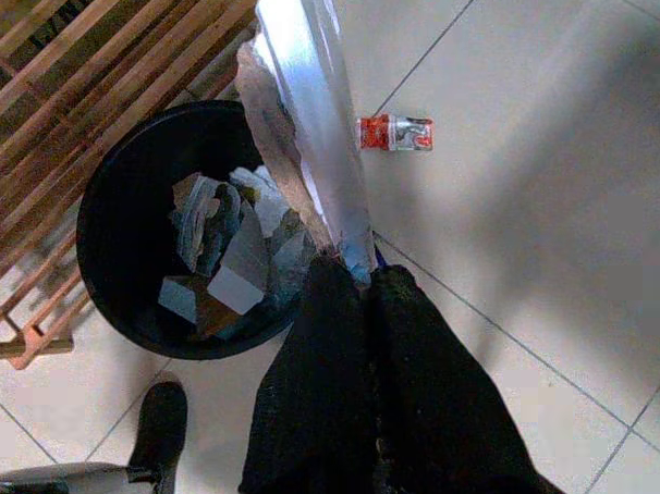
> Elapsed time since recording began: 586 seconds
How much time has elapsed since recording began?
586 seconds
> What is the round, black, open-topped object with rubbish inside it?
It is a trash bin.
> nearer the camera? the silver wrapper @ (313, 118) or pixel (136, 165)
silver wrapper @ (313, 118)
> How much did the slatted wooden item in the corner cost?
The photo can't tell me what the slatted wooden item cost.
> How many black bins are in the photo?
There is one black bin.
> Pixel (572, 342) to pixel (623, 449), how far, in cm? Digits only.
16.4
